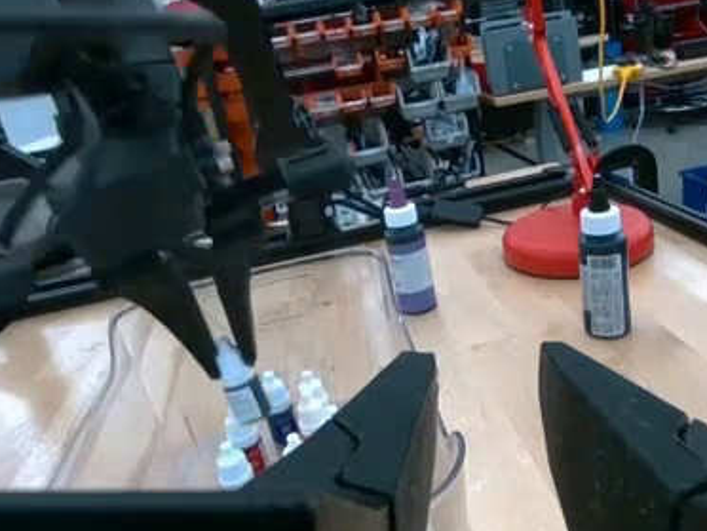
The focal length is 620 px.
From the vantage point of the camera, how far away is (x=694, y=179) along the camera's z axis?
2126 mm

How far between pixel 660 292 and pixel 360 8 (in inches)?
74.68

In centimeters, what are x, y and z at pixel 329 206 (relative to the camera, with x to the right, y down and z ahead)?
(-2.8, -7.6, 80.3)

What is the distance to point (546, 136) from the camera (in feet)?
7.894

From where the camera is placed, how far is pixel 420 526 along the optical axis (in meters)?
0.079

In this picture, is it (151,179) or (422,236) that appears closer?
(151,179)

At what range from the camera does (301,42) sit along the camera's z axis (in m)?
2.123

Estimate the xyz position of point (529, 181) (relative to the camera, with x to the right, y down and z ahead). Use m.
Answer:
(0.237, -0.112, 0.803)

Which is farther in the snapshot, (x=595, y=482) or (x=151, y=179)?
(x=151, y=179)

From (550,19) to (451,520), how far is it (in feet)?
7.207

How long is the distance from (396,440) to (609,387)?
0.108 feet

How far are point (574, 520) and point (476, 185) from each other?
2.524ft

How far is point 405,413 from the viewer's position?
76 mm

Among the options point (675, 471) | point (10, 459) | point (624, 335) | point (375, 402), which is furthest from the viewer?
point (10, 459)

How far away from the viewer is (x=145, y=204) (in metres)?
0.249

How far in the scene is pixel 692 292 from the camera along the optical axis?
0.472 meters

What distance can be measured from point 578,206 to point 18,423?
52.9cm

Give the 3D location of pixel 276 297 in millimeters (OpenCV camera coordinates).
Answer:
(-80, 35, 677)

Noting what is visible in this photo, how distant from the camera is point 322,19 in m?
2.162

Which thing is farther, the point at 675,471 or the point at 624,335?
the point at 624,335

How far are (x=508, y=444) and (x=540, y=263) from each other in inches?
9.47

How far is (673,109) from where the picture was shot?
3.179 m

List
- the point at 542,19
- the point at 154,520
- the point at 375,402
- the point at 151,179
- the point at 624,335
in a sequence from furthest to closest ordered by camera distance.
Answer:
the point at 542,19
the point at 624,335
the point at 151,179
the point at 375,402
the point at 154,520
